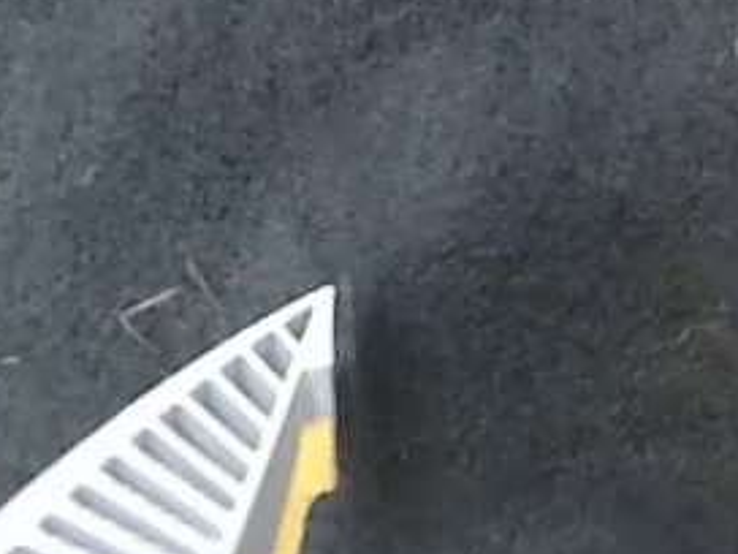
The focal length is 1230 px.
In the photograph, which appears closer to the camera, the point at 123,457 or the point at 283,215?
the point at 123,457

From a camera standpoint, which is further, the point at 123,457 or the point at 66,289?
the point at 66,289

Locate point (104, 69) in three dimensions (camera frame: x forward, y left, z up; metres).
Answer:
(0.120, 0.026, 0.020)

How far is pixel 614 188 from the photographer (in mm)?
122

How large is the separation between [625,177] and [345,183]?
2.8 centimetres

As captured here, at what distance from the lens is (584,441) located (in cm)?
12.8

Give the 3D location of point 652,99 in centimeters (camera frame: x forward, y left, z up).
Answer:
(12.0, -2.8, 1.7)

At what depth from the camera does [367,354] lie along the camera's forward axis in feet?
0.415

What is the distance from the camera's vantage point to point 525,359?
12.6 cm

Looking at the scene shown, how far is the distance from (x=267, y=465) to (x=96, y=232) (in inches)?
1.40

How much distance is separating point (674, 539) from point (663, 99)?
45 mm

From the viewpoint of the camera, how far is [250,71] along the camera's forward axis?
0.120m

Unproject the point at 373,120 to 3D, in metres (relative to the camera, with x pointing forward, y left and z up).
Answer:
(0.121, 0.000, 0.015)

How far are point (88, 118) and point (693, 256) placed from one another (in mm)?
62

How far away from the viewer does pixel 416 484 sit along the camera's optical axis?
0.425ft

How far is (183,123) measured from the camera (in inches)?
4.78

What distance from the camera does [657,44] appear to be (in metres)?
0.118

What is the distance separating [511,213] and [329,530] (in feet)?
0.124

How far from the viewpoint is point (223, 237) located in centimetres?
12.4

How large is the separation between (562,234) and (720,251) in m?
0.016
